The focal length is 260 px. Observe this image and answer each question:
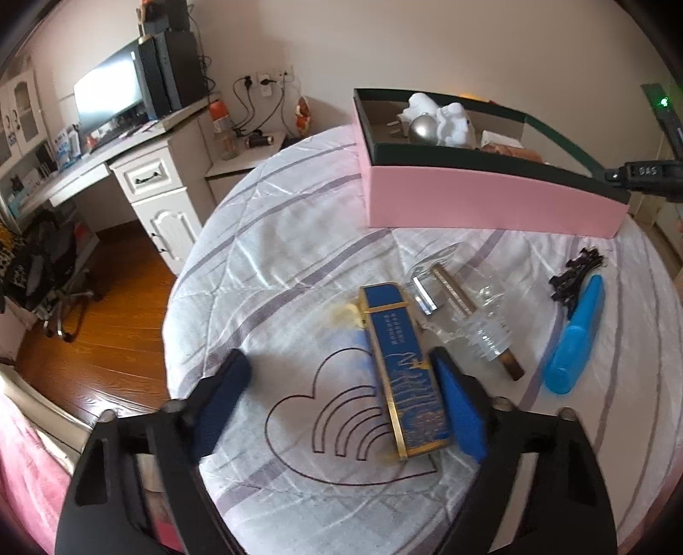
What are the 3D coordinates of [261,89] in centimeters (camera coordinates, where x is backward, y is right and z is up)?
(-95.3, -34.1, 89.1)

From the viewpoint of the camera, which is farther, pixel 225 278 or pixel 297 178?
pixel 297 178

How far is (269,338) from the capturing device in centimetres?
12.1

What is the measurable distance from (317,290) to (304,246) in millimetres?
37

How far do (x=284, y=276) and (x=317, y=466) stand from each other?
0.328 ft

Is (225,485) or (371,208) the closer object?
(225,485)

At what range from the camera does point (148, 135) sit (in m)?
0.60

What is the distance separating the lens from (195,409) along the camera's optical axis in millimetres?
67

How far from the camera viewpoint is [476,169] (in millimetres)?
138

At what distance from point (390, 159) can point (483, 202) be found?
0.07 m

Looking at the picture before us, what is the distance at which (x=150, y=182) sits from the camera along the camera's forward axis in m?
0.73

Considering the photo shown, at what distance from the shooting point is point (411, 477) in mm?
77

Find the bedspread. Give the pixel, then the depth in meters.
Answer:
(273, 273), 0.148 meters

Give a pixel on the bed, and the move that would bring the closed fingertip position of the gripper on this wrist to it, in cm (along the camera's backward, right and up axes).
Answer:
(278, 239), offset (-3.6, -3.7, 6.1)

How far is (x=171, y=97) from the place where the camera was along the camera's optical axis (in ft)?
2.21

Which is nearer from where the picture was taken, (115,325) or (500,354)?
(500,354)

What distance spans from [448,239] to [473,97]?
46.38 inches

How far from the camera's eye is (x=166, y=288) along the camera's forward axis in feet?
3.66

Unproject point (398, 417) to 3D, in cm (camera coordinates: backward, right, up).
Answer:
(-8.6, 2.3, -5.1)
